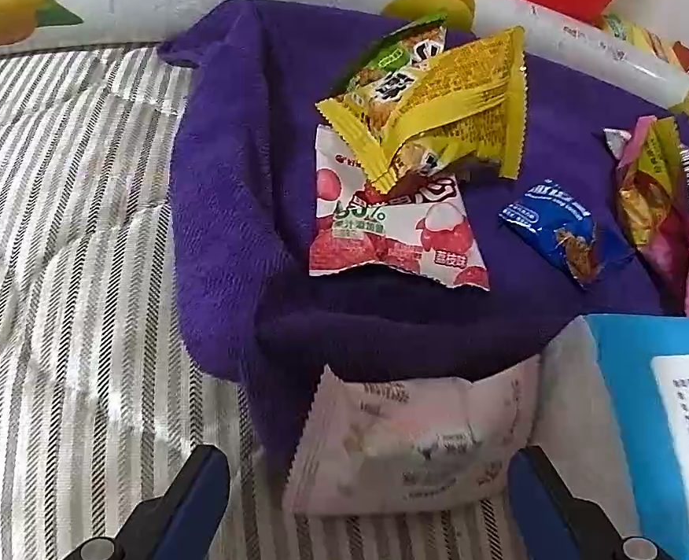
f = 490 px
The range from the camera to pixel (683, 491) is 0.10 m.
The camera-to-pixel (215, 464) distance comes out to 0.10 m.
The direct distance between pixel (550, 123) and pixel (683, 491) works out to 0.25 m.
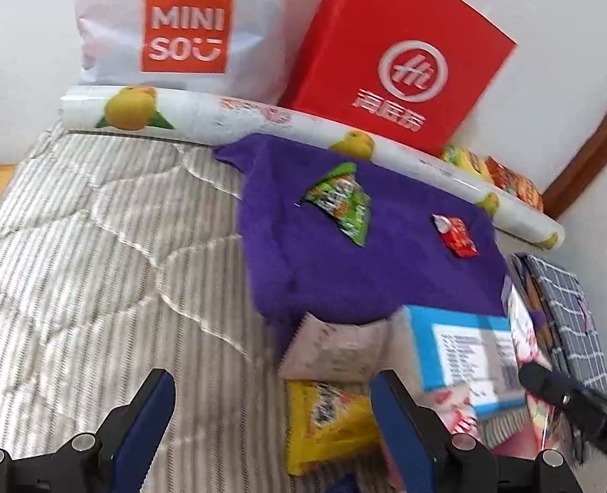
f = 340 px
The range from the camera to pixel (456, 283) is 0.37 m.
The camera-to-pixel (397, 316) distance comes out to 0.24 m.
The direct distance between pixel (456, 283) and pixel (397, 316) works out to 0.17 m.
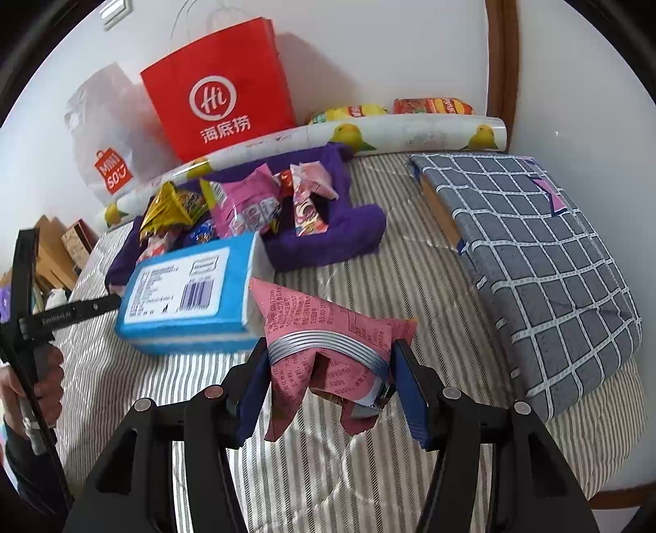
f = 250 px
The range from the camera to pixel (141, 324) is 0.17 m.
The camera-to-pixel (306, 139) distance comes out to 0.34 m.
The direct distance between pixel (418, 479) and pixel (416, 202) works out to 0.29 m.
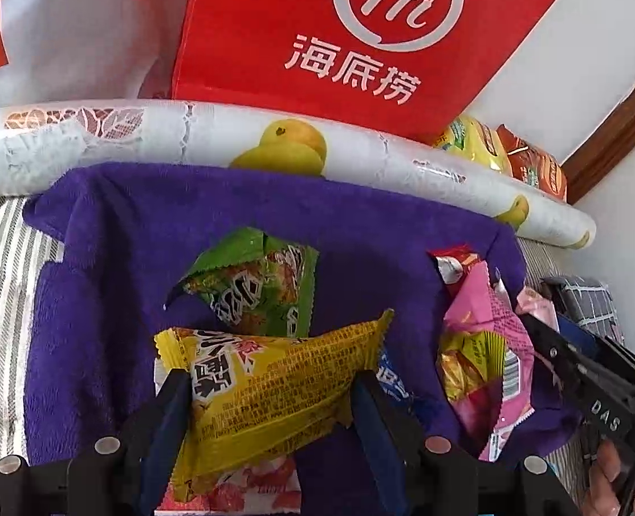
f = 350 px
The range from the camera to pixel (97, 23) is 0.13 m.
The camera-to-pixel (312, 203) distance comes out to 0.22 m.
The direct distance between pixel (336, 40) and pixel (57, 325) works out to 0.21 m.
